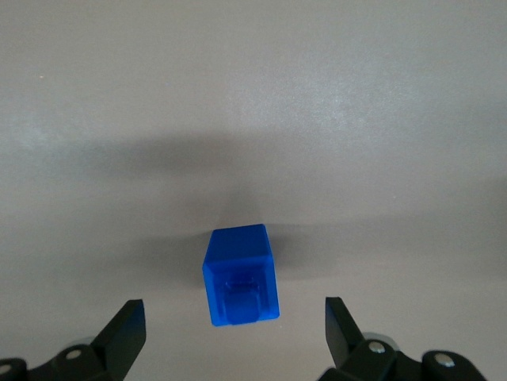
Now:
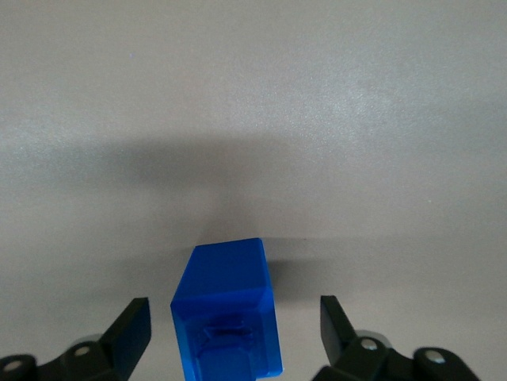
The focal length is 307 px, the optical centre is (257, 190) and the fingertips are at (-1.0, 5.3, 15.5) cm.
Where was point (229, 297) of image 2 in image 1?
[243, 261]
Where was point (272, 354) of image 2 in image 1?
[273, 302]
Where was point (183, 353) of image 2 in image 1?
[210, 298]
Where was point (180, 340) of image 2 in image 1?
[208, 290]
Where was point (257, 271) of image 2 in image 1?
[261, 247]
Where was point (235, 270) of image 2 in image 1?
[246, 245]
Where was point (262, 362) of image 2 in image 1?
[266, 306]
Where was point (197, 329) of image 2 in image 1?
[221, 283]
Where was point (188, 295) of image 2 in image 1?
[214, 260]
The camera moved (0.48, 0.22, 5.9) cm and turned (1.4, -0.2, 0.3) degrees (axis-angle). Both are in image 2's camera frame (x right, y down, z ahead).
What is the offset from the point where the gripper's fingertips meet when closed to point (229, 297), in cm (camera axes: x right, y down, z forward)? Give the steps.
Same point in image 1: (243, 261)
Lens distortion: small
With the camera's turn undone = (243, 261) rotated by (-1.4, 0.2, -0.3) degrees = (244, 269)
Shift in y = 269 − 297 = -28 px
Pixels from centre = 269 − 190 = 79 px
Depth = (focal length × move down − pixels from centre × move ahead) ÷ shift = (307 × 0.22 − 79 × 5.9) ÷ (-28) = (67.54 − 466.1) ÷ (-28) = -398.56 ÷ (-28) = 14.2 cm
Right of the camera = (x − centre x) × depth ÷ focal length = (229 − 257) × 14.2 ÷ 307 = -1.3 cm
Down from the camera = (y − centre y) × depth ÷ focal length = (297 − 190) × 14.2 ÷ 307 = 4.9 cm
From the fingertips = (right, down, depth) − fingertips = (-1.3, 4.9, 14.2) − (-1.0, 5.3, 15.5) = (-0.3, -0.4, -1.3) cm
Would the fingertips close on that exact spot? yes
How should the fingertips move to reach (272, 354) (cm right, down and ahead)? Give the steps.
Same point in image 1: (273, 302)
Lens distortion: small
With the camera's turn undone = (273, 302) rotated by (-1.4, 0.2, -0.3) degrees = (275, 311)
Shift in y = 311 − 354 = -43 px
Pixels from centre = 311 − 190 = 121 px
Depth = (focal length × move down − pixels from centre × move ahead) ÷ shift = (307 × 0.22 − 121 × 5.9) ÷ (-43) = (67.54 − 713.9) ÷ (-43) = -646.36 ÷ (-43) = 15.0 cm
Right of the camera = (x − centre x) × depth ÷ focal length = (272 − 257) × 15.0 ÷ 307 = 0.7 cm
Down from the camera = (y − centre y) × depth ÷ focal length = (354 − 190) × 15.0 ÷ 307 = 8.0 cm
From the fingertips = (right, down, depth) − fingertips = (0.7, 8.0, 15.0) − (-1.0, 5.3, 15.5) = (1.7, 2.7, -0.5) cm
Would the fingertips close on that exact spot? no
